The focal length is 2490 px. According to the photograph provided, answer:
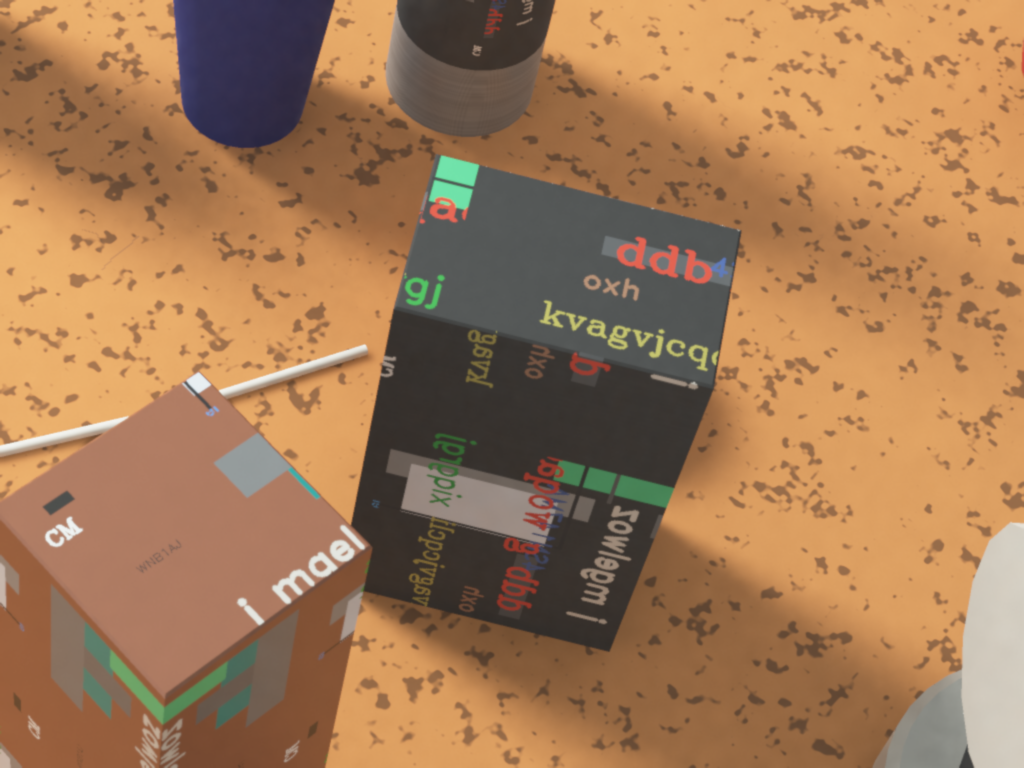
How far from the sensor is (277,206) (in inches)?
37.53

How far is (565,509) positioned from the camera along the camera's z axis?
31.42 inches

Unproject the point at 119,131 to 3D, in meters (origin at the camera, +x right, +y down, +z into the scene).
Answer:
(-0.151, -0.097, 0.962)

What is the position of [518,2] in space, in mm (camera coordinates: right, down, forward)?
(2, -142, 926)

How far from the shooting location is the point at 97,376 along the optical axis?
2.945 ft

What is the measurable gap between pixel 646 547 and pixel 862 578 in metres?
0.13

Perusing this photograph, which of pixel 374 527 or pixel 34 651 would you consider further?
pixel 374 527

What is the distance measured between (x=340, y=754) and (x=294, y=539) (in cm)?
19.8

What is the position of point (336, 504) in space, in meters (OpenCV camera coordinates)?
(-0.062, 0.043, 0.883)

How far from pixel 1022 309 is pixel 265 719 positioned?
1.366 ft

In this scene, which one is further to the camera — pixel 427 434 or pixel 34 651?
pixel 427 434

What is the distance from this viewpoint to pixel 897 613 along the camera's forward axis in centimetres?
89.4

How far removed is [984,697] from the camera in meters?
0.76

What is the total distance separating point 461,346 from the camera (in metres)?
0.74

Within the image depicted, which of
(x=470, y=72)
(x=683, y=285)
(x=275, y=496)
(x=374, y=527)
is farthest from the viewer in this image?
(x=470, y=72)

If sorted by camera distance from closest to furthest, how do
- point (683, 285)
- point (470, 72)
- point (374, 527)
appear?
1. point (683, 285)
2. point (374, 527)
3. point (470, 72)

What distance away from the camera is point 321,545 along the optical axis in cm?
65.0

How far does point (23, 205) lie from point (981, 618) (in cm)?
39.5

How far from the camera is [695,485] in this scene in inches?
35.88

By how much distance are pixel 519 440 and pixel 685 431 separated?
0.05 m

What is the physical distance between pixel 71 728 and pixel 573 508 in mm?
185

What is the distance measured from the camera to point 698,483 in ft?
2.99

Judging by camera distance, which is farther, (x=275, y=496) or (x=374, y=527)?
(x=374, y=527)
